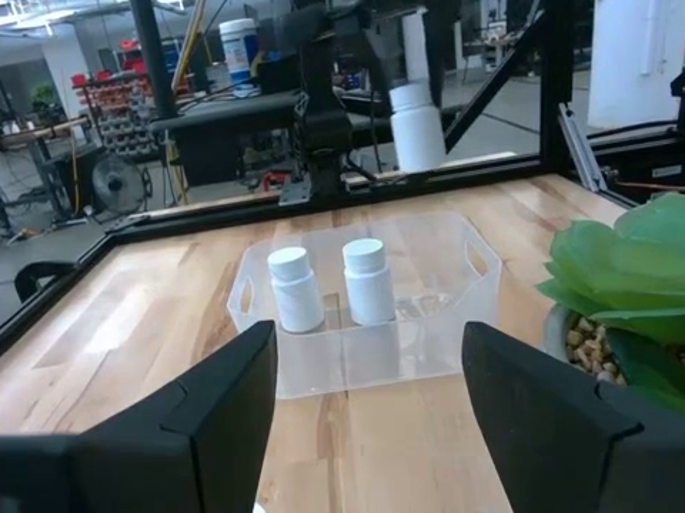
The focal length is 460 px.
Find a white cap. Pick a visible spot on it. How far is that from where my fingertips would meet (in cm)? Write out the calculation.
Where the fingertips would meet: pixel (372, 342), depth ≈ 11.0 cm
White cap: pixel (364, 250), depth ≈ 40.7 cm
Ahead = object depth - fingertip depth = 40.7 - 11.0 = 29.7 cm
Right of the fingertips ≈ 2.1 cm
Down from the fingertips ≈ -2.9 cm
Total distance = sqrt(ahead^2 + right^2 + down^2) = sqrt(29.7^2 + 2.1^2 + (-2.9)^2) = 29.9 cm
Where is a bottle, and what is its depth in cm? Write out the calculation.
Pixel: (298, 298)
Edge pixels: (274, 295), (317, 284)
Apparent size = sqrt((317 - 274)^2 + (295 - 284)^2) = 44 px
True size ≈ 4.1 cm
Distance from the camera = focal length * true size / apparent size = 460 * 4.1 / 44 = 42.9 cm
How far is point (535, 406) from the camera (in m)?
0.075
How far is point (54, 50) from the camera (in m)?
3.881
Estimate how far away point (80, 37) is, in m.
3.913
